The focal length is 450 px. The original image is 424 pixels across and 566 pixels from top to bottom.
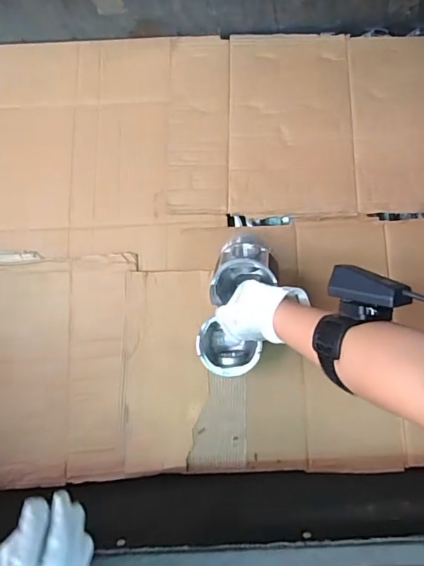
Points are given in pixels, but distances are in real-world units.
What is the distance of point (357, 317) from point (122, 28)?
638 mm

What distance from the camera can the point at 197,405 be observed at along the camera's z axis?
67.7cm

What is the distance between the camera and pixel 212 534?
19.87 inches

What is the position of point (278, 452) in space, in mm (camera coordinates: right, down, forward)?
(97, 227, 664)

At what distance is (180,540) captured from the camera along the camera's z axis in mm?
503

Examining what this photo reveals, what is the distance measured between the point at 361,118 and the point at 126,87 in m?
0.399

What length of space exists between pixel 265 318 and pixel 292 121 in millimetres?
363

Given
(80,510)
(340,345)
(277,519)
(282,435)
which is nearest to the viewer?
(340,345)

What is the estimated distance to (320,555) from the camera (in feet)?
1.557

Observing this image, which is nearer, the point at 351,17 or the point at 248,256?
the point at 248,256

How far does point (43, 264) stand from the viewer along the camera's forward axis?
71.5 centimetres

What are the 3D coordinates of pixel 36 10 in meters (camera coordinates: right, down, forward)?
(-0.278, -0.435, 0.670)

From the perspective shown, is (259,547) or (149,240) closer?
(259,547)

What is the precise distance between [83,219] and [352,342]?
1.655 feet

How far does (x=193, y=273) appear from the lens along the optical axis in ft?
2.260

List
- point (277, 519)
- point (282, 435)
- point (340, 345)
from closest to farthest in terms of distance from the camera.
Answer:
point (340, 345)
point (277, 519)
point (282, 435)

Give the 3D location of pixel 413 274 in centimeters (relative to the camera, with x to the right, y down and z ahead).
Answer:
(30.7, -1.7, 66.1)

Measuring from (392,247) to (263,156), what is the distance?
0.816ft

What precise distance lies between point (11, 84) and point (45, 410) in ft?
1.755

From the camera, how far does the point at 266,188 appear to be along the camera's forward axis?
689 millimetres

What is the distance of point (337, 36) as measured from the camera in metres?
0.710

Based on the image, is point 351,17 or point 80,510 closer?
point 80,510

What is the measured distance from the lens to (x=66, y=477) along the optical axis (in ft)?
2.270
